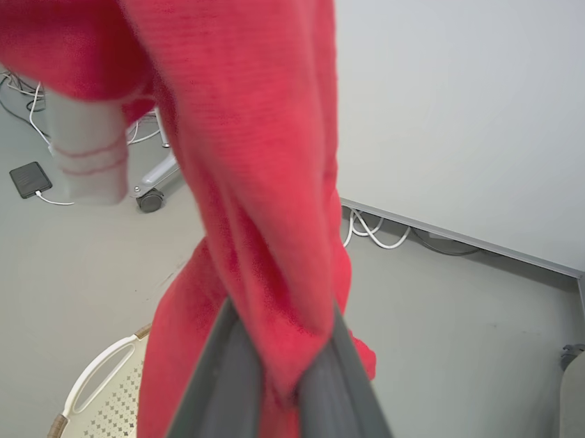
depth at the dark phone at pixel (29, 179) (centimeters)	96
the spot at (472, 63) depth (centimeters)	50
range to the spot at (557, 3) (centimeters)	42
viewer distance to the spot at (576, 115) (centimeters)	48
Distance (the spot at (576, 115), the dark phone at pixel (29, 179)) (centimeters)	127
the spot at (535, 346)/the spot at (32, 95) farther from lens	spot at (32, 95)
